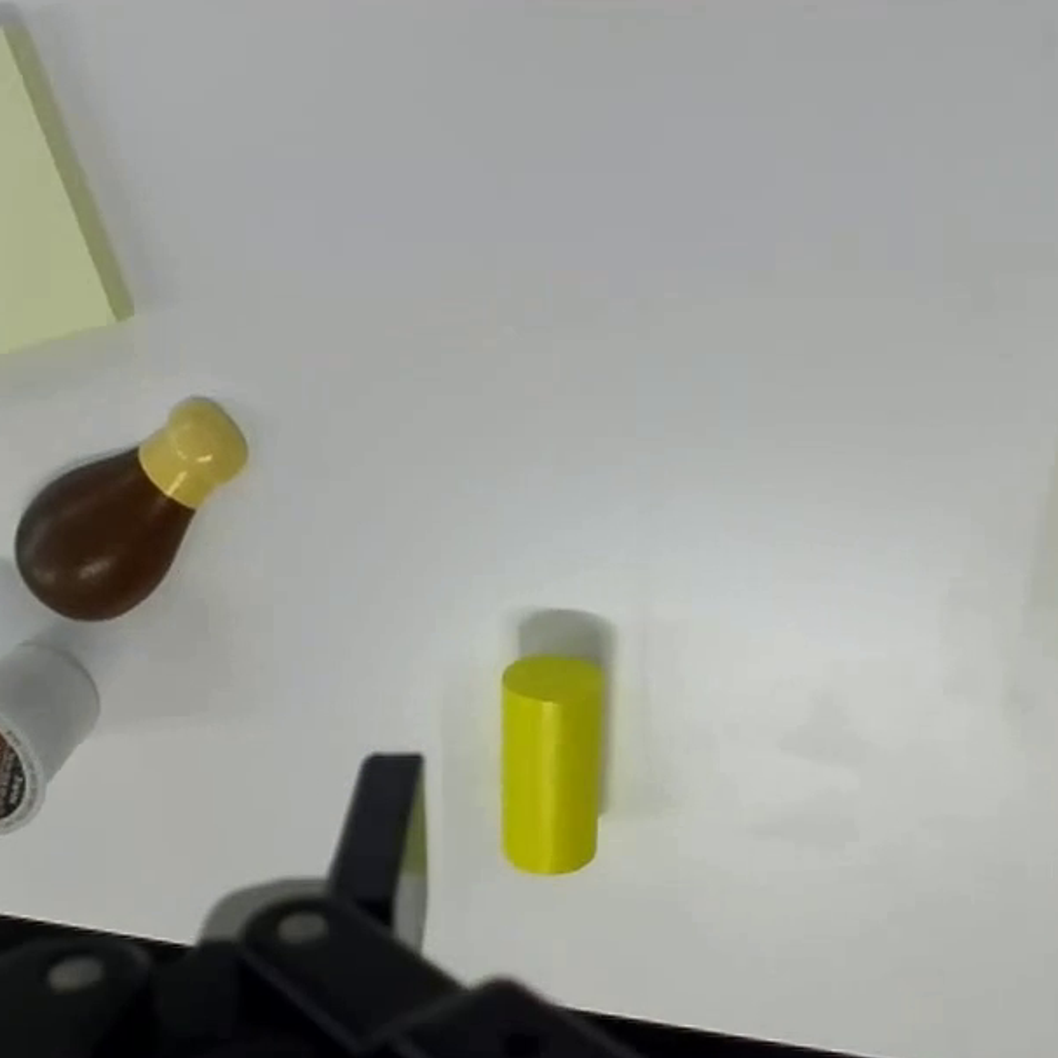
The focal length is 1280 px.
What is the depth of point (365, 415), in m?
0.356
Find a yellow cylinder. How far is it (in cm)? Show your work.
Position in the image: (551, 685)
Opposite edges: (553, 657), (553, 874)
Apparent size = 874 − 657 = 217 px
Actual size ≈ 6.6 cm
Depth = focal length × actual size ÷ apparent size = 1280 × 6.6 ÷ 217 = 38.9 cm
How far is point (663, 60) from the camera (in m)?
0.302
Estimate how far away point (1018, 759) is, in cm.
37.1
